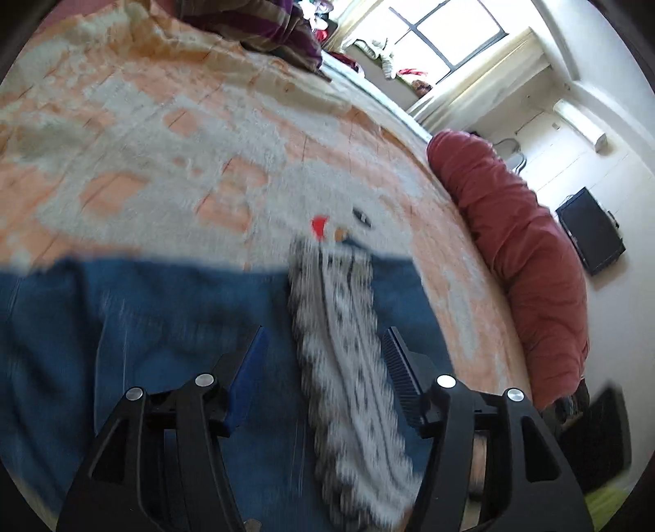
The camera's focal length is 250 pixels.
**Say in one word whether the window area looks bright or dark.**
Bright

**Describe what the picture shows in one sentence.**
A black two-jawed gripper is held over a bed with blue denim clothing and a grey knitted item on a faded orange patterned cover, with a red rolled bedding item and a bright window beyond.

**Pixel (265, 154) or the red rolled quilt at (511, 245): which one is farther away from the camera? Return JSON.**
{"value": "red rolled quilt at (511, 245)"}

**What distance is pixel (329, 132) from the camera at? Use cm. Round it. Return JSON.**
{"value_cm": 41}

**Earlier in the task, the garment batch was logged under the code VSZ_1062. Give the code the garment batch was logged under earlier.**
The garment batch was logged under VSZ_1062.

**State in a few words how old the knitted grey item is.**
Can't tell from the photo.

